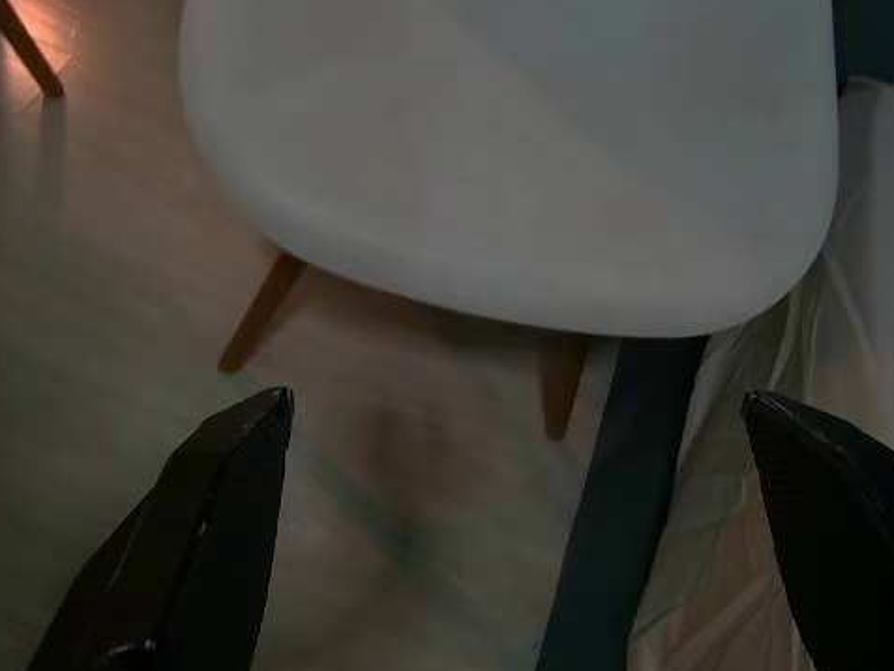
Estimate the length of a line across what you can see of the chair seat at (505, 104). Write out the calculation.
Actual size ≈ 46.3 cm
Opposite edges: (186, 104), (834, 104)
Size in the image = 834 - 186 = 648 px
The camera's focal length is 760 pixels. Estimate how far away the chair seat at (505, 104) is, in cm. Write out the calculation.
Depth = focal length · actual size / size in the image = 760 · 46.3 / 648 = 54.3 cm
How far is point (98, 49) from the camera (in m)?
0.968
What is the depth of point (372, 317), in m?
0.908
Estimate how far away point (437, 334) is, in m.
0.921
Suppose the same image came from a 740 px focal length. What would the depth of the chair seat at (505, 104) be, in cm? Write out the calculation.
Depth = focal length · actual size / size in the image = 740 · 46.3 / 648 = 52.9 cm
